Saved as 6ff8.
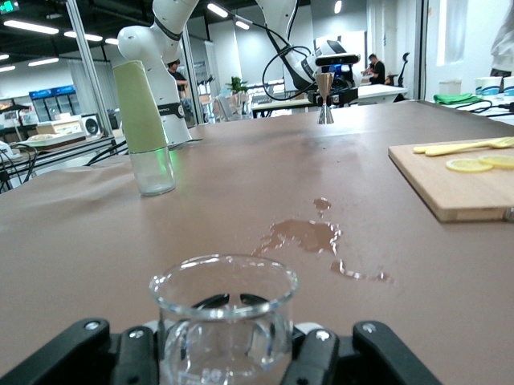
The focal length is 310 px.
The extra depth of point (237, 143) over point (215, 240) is 642 millimetres.
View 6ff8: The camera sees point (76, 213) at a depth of 537 millimetres.
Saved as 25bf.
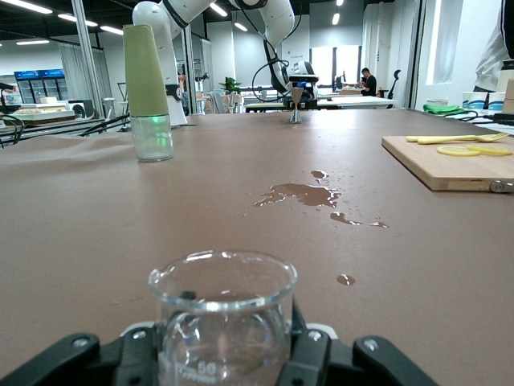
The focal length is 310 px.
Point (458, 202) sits 328 millimetres from the camera.
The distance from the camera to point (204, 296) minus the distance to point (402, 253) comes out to -47 millimetres.
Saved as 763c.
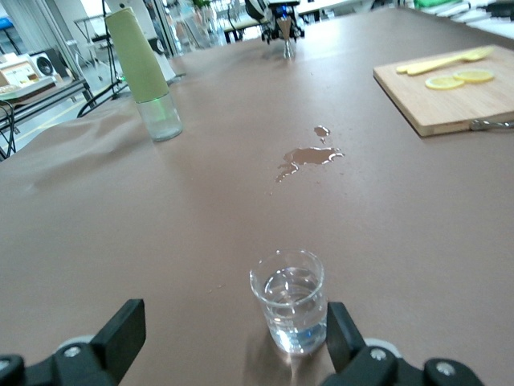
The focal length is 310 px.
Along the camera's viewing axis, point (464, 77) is 516 millimetres out.
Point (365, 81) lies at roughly 672 millimetres from the camera.
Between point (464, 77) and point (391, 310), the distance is 470 millimetres.
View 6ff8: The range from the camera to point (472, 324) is 207 millimetres.
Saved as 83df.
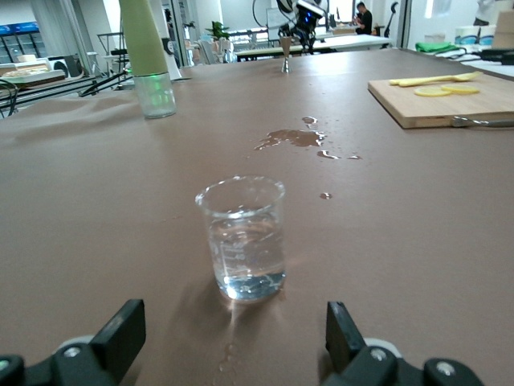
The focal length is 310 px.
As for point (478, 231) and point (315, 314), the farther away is point (478, 231).
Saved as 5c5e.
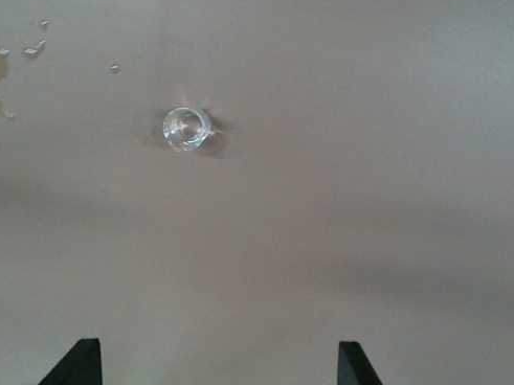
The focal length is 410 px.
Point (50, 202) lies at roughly 556 millimetres from the camera.
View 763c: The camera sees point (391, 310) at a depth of 231 millimetres.
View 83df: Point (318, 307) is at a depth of 172 millimetres.
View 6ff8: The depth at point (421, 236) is 321 millimetres.
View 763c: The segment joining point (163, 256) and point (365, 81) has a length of 568 millimetres.
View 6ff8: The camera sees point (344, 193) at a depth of 467 millimetres.
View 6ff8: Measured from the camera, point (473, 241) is 300 millimetres away.
